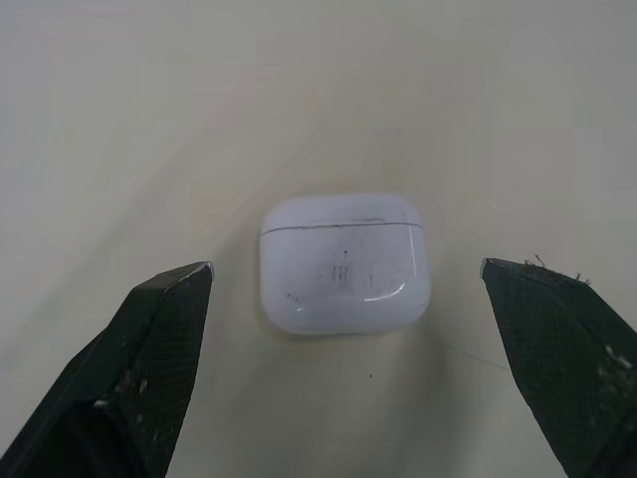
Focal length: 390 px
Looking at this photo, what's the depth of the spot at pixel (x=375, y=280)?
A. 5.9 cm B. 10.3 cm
B
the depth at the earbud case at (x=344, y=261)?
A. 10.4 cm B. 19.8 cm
A
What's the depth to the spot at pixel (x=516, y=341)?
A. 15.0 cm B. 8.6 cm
B
